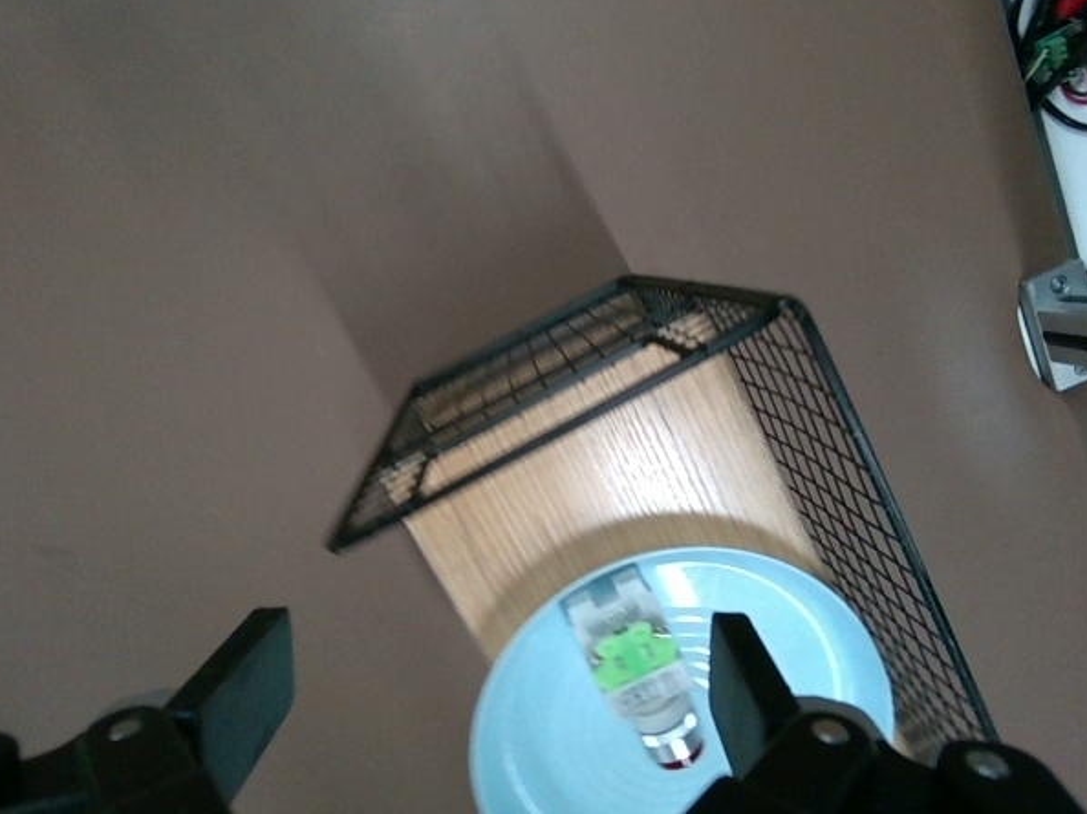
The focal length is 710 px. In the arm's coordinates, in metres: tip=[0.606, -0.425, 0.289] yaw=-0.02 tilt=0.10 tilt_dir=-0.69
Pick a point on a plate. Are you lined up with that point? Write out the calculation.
Plate: pixel (553, 750)
Spot straight below the gripper: (494, 481)
Gap right in the picture ≈ 0.023 m
Gap up in the picture ≈ -0.128 m
Picture right, in the arm's axes = (cos(yaw), sin(yaw)) = (cos(-0.02), sin(-0.02)) = (1.000, -0.020)
Picture up, in the arm's axes = (-sin(yaw), cos(yaw)) = (0.020, 1.000)
Move = gap right × picture right + gap up × picture up = 0.023 × (1.000, -0.020) + (-0.128) × (0.020, 1.000) = (0.020, -0.128) m
Target = tip + move = (0.606, -0.425) + (0.020, -0.128) = (0.626, -0.553) m
Length of the move = √(0.020² + (-0.128)²) = 0.130 m
Lined up (within 0.02 m)? 0.130 ≥ 0.02, so no
